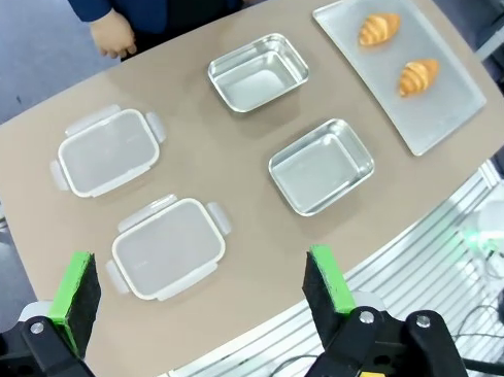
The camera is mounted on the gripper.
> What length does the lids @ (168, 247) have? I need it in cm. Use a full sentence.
The longest measurement of the lids @ (168, 247) is around 23.8 cm.
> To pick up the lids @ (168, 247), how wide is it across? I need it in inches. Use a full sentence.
The real-world width of the lids @ (168, 247) is close to 6.5 in.
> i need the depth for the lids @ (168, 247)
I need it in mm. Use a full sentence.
The range from the camera to the lids @ (168, 247) is 662 mm.
